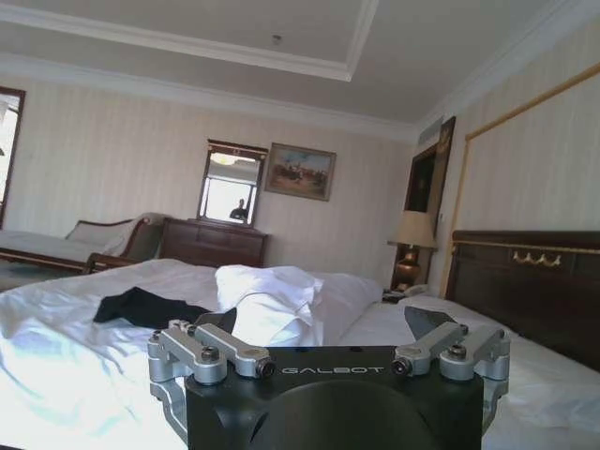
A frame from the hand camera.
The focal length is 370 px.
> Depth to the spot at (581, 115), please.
Roughly 1730 millimetres from the viewpoint.
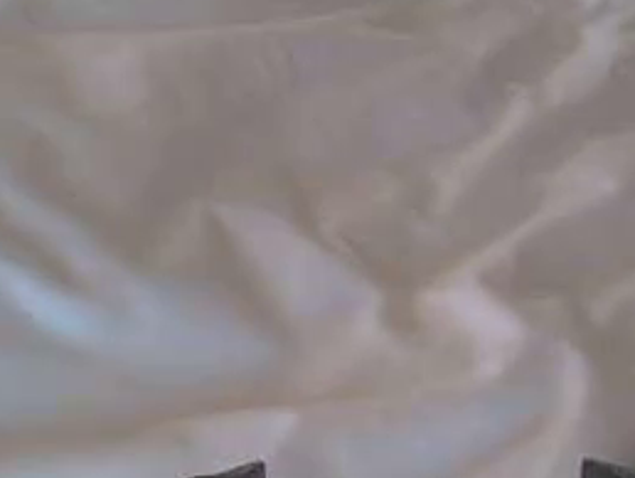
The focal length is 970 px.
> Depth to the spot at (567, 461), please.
Roughly 316 millimetres from the viewpoint.
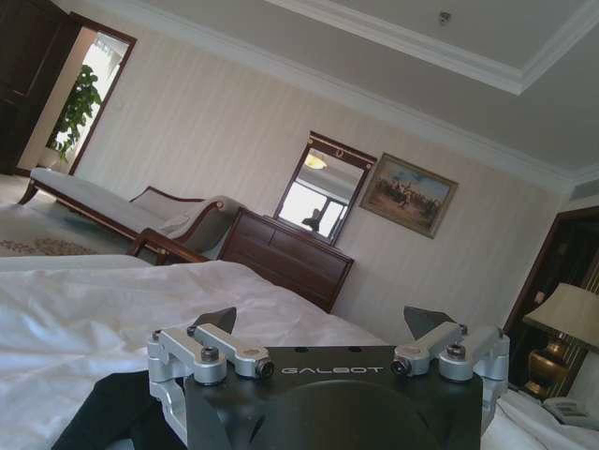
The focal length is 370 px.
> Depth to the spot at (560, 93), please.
Roughly 2443 millimetres from the viewpoint.
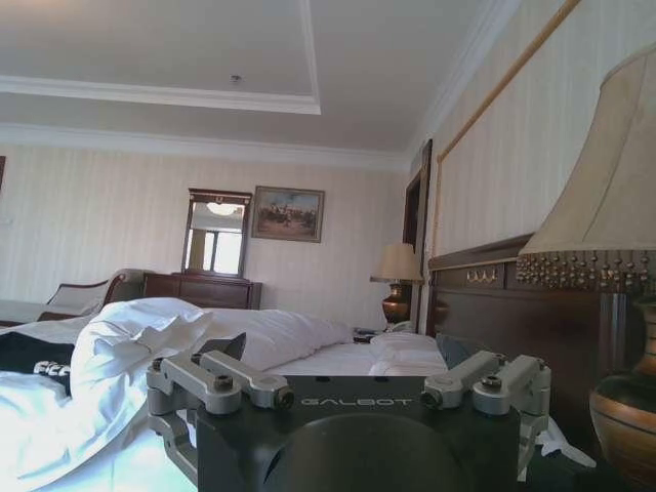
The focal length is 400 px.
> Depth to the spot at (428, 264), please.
Roughly 2745 millimetres from the viewpoint.
